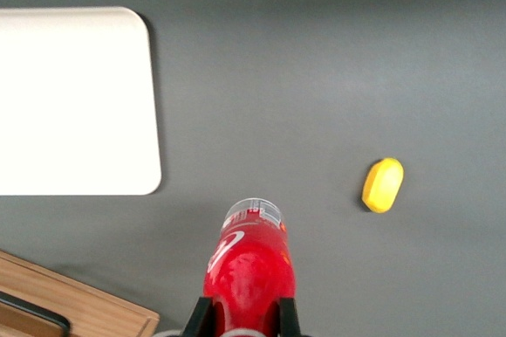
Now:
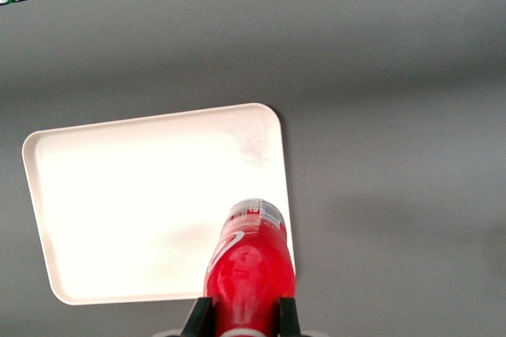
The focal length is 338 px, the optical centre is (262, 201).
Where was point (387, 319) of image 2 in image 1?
hidden
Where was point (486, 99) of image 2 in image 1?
[337, 32]
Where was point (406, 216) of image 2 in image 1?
[262, 135]
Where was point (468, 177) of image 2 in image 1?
[318, 104]
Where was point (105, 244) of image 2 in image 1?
out of view
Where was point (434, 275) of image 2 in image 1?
[284, 190]
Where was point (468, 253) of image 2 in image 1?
[314, 173]
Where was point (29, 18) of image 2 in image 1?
out of view
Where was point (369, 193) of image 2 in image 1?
[230, 110]
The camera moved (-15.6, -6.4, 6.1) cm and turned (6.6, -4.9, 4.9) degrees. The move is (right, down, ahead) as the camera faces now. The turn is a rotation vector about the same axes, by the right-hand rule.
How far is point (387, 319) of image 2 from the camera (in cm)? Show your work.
Same point in image 1: hidden, so can't triangulate
Depth by eye ≈ 47.8 cm
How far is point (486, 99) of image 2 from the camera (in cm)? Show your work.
Same point in image 1: (337, 32)
Lens distortion: small
With the camera's turn undone = (337, 32) rotated by (-6.6, 4.9, -4.9) degrees = (351, 69)
Disparity in x = 351 - 486 = -135 px
Pixels from centre = 351 - 262 = 89 px
Depth = (focal length * move right - pixels from centre * move ahead) / disparity = (338 * (-15.6) - 89 * 6.1) / (-135) = (-5272.8 - 542.9) / (-135) = -5815.7 / (-135) = 43.1 cm
